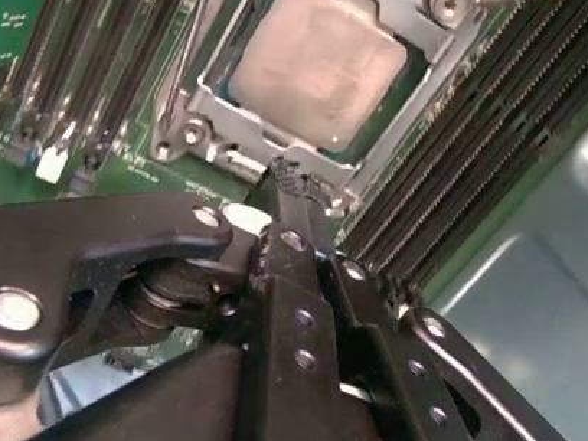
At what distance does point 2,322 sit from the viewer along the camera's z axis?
6.3cm

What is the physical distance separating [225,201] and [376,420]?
0.122m

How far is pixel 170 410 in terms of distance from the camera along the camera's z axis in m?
0.068

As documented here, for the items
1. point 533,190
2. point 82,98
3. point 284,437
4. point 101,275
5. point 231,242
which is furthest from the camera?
point 533,190

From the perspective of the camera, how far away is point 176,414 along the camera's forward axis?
68 millimetres

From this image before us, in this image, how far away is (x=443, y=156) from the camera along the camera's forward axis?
196 mm

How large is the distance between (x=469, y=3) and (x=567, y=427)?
120 millimetres

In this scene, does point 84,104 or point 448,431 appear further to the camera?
point 84,104

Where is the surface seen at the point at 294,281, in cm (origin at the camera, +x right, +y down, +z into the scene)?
(0.0, 1.2, 10.7)

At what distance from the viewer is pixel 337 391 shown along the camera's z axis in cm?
7.9

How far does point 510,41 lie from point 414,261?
0.265 ft

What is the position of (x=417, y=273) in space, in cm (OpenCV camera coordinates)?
(4.5, 2.0, 21.7)

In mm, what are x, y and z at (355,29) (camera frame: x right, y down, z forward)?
(17, -54, 166)

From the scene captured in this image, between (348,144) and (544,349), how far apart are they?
8.6 centimetres

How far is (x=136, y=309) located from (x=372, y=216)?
0.378 ft

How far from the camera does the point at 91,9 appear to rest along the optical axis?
0.526 ft

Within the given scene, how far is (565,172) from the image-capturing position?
19.9cm

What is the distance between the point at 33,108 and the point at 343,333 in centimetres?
12.1

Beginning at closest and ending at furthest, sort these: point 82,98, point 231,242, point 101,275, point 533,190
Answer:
point 101,275
point 231,242
point 82,98
point 533,190

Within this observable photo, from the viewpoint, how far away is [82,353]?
0.316 ft

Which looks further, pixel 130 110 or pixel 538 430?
pixel 130 110

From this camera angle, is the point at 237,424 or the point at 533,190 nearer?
the point at 237,424

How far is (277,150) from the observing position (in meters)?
0.183
